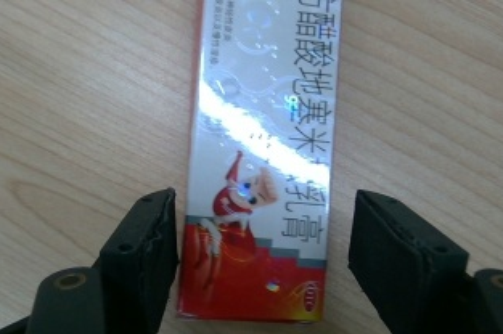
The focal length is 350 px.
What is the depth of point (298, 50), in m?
0.113
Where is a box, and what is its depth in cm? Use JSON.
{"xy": [264, 161], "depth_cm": 11.1}
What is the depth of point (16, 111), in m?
0.118
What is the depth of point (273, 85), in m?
0.112
